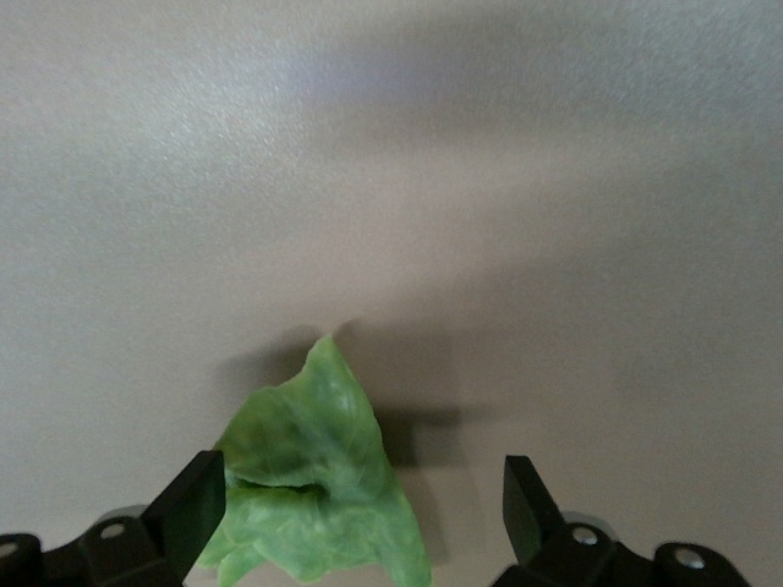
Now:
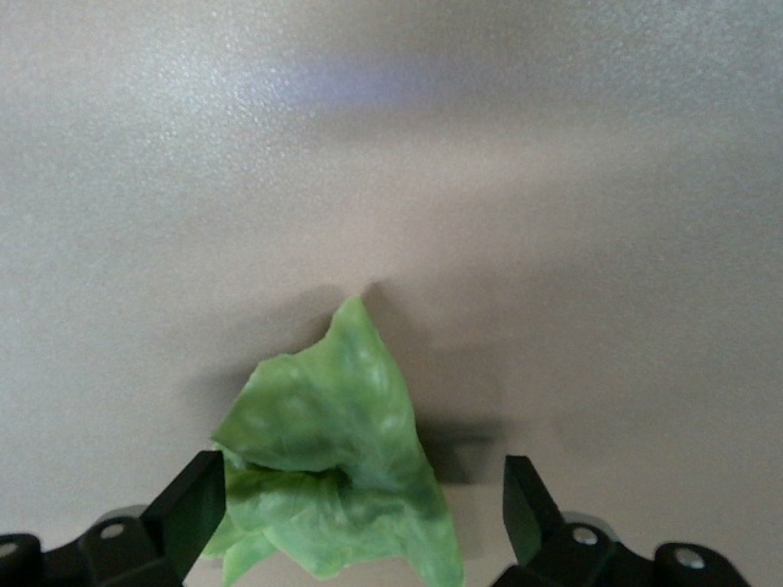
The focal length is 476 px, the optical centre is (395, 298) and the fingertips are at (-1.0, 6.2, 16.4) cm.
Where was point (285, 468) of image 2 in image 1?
[271, 484]
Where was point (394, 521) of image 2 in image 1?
[367, 529]
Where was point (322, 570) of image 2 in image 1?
[306, 576]
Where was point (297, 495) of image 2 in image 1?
[282, 508]
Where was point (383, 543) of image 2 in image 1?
[359, 550]
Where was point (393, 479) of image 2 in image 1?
[364, 491]
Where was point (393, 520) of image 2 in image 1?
[366, 528]
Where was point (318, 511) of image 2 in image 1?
[300, 522]
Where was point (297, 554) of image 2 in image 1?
[283, 562]
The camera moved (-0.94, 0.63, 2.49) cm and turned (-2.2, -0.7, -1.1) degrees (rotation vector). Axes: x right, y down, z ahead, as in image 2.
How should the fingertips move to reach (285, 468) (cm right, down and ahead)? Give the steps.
In image 1: (271, 484)
Lens distortion: small
With the camera's turn undone = (271, 484) rotated by (2.2, 0.7, 1.1) degrees = (276, 460)
Disparity in x = 276 − 285 = -9 px, too small to triangulate
Depth ≈ 14.5 cm
Right of the camera = (x − centre x) × depth / focal length = (285 − 395) × 14.5 / 476 = -3.4 cm
Down from the camera = (y − centre y) × depth / focal length = (468 − 298) × 14.5 / 476 = 5.2 cm
From the fingertips = (right, down, depth) − fingertips = (-3.4, 5.2, 14.5) − (-1.0, 6.2, 16.4) = (-2.4, -1.0, -1.9) cm
Is that point where the fingertips would close? maybe
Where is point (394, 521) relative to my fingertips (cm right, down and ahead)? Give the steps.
In image 1: (367, 529)
Lens distortion: small
With the camera's turn undone = (367, 529) rotated by (2.2, 0.7, 1.1) degrees = (369, 506)
Disparity in x = 369 − 394 = -25 px
Pixels from centre = 369 − 395 = -26 px
Depth = (focal length × move right − pixels from centre × move ahead) / disparity = (476 × (-0.94) − (-26) × 2.49) / (-25) = (-447.44 − (-64.74)) / (-25) = -382.7 / (-25) = 15.3 cm
Right of the camera = (x − centre x) × depth / focal length = (394 − 395) × 15.3 / 476 = 0.0 cm
Down from the camera = (y − centre y) × depth / focal length = (521 − 298) × 15.3 / 476 = 7.2 cm
From the fingertips = (right, down, depth) − fingertips = (0.0, 7.2, 15.3) − (-1.0, 6.2, 16.4) = (1.0, 1.0, -1.1) cm
Is that point where the fingertips would close? yes
